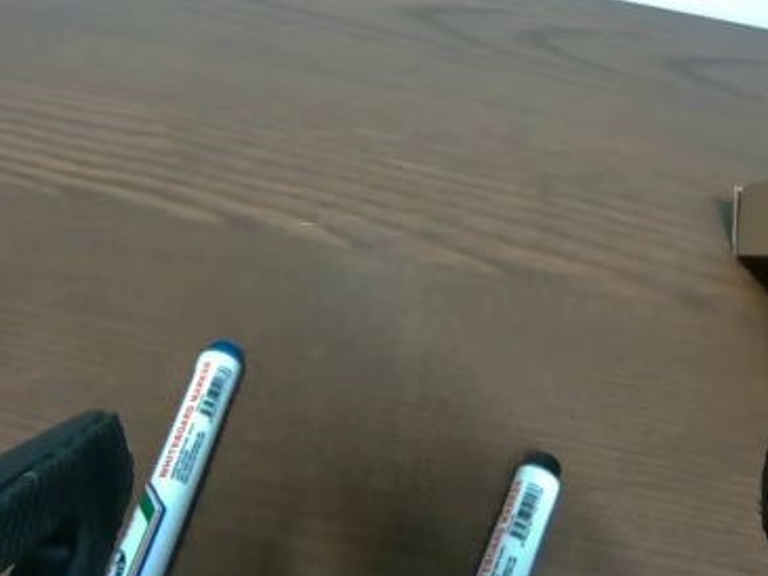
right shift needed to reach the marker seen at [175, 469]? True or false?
False.

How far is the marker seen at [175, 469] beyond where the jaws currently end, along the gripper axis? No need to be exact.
9 centimeters.

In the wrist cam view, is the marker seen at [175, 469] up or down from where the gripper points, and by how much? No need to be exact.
Down 10 centimeters.

